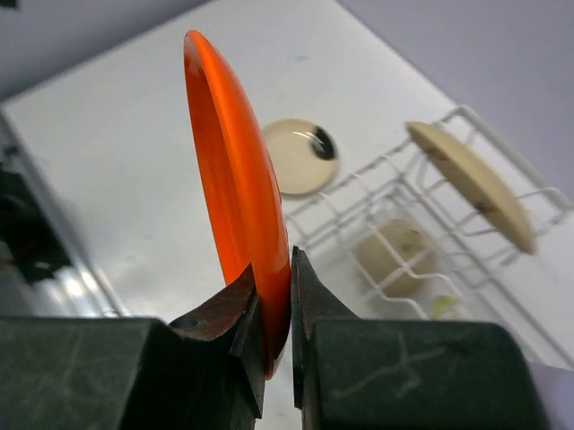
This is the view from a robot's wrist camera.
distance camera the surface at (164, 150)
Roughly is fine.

63 cm.

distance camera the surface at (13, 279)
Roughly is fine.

53 cm.

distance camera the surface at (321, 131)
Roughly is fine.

65 cm.

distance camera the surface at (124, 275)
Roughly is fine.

55 cm.

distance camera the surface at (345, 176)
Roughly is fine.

63 cm.

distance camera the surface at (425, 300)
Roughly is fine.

55 cm.

